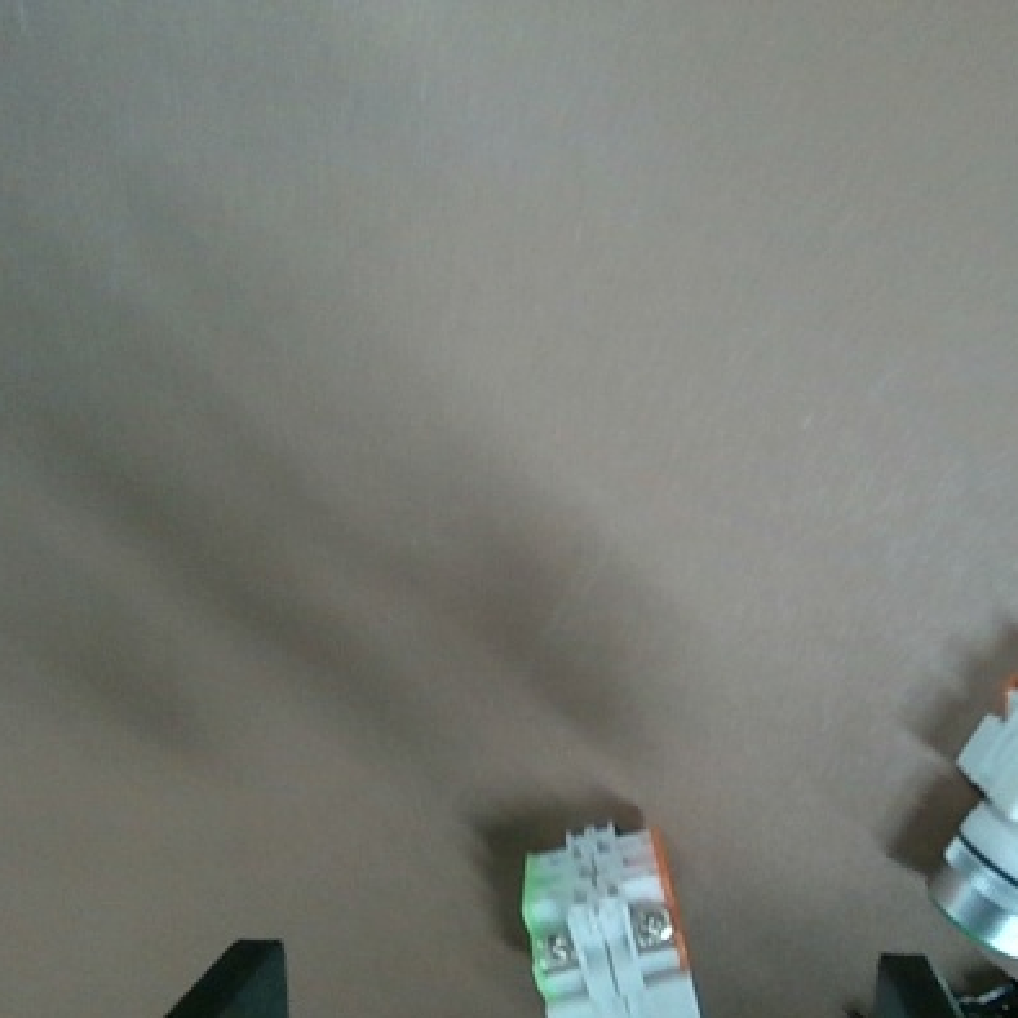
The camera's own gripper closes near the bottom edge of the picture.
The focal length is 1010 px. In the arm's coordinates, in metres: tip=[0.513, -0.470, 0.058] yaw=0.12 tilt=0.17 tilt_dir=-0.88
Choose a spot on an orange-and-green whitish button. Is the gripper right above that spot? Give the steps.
Orange-and-green whitish button: at (611, 970)
Spot straight below the gripper: (578, 912)
Offset right in the picture ≈ 0.006 m
Offset up in the picture ≈ -0.011 m
Picture right, in the arm's axes = (cos(yaw), sin(yaw)) = (cos(0.12), sin(0.12)) = (0.993, 0.120)
Picture up, in the arm's axes = (-sin(yaw), cos(yaw)) = (-0.120, 0.993)
Move = offset right × picture right + offset up × picture up = 0.006 × (0.993, 0.120) + (-0.011) × (-0.120, 0.993) = (0.007, -0.010) m
Target = tip + move = (0.513, -0.470) + (0.007, -0.010) = (0.520, -0.480) m
Distance to move = √(0.007² + (-0.010)²) = 0.012 m
Lined up (within 0.02 m)? 0.012 < 0.02, so yes
